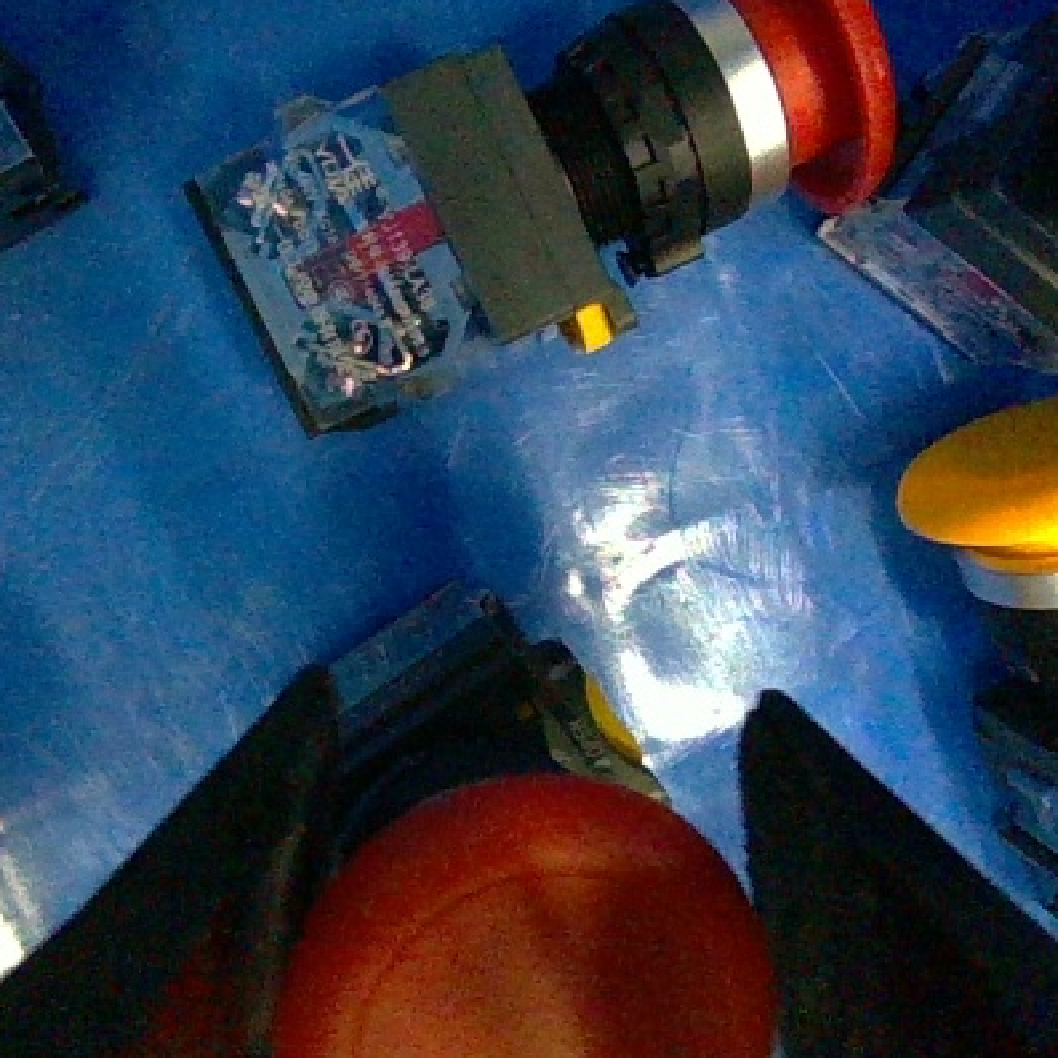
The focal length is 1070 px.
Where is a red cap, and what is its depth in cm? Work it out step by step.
Location: (542, 939)
Edges: (305, 938), (760, 938)
Size in the image = 760 - 305 = 455 px
Physical size ≈ 3.5 cm
Distance from the camera = focal length × physical size / size in the image = 1070 × 3.5 / 455 = 8.2 cm
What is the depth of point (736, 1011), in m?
0.078
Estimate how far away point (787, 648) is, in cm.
15.6
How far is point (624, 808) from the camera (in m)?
0.081
